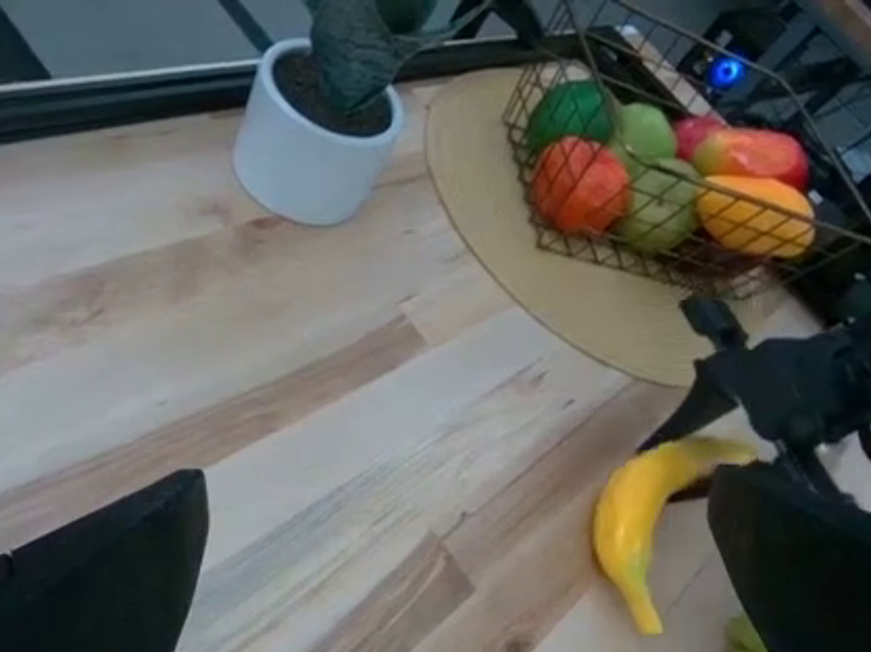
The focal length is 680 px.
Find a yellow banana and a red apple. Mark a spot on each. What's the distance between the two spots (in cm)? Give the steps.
Yellow banana: pixel (663, 469), depth ≈ 41.2 cm
Red apple: pixel (740, 153), depth ≈ 54.6 cm
Difference in the image plane ≈ 26.7 cm
Depth difference = 54.6 − 41.2 = 13.4 cm
Distance = √(difference in the image plane² + depth difference²) = √(26.7² + 13.4²) = 29.9 cm
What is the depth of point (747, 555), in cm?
9.7
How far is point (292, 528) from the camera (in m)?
0.340
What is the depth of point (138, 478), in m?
0.320
